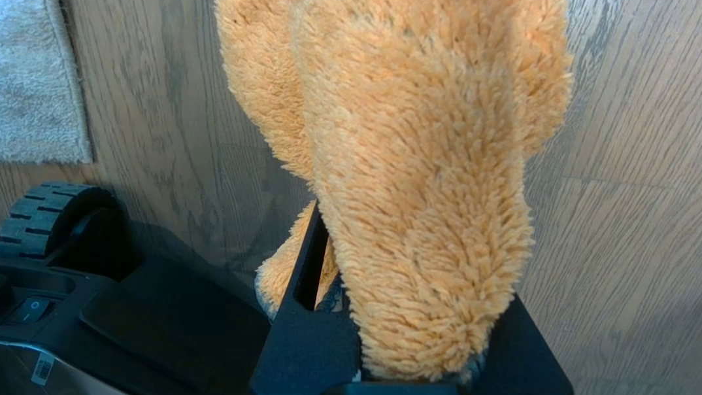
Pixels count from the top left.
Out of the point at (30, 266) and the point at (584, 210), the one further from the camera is the point at (584, 210).
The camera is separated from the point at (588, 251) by 477 mm.
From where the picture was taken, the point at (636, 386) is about 582 mm away.
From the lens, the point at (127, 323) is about 373 mm away.
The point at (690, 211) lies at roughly 448 mm from the camera.
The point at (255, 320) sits 545 mm from the camera.
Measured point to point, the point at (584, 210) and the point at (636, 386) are 323 mm apart.
